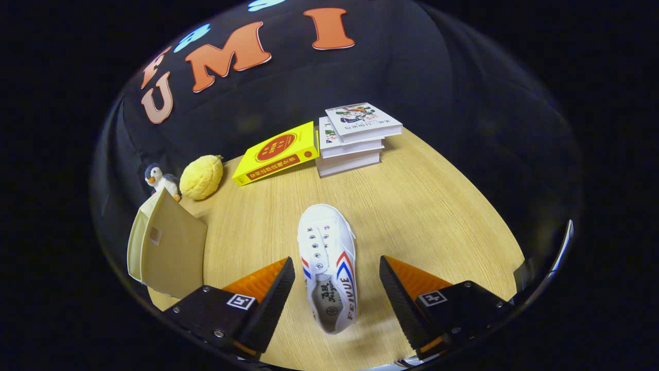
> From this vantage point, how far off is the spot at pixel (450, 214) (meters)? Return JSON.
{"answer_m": 0.238}
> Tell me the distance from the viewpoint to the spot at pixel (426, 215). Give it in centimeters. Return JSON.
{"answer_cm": 25.2}
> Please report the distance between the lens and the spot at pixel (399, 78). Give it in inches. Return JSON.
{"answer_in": 18.6}
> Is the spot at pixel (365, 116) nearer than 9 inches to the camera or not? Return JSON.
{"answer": false}
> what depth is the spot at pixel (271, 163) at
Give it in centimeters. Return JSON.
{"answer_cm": 37.5}
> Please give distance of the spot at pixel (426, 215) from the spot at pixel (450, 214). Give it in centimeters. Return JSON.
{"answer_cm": 4.6}
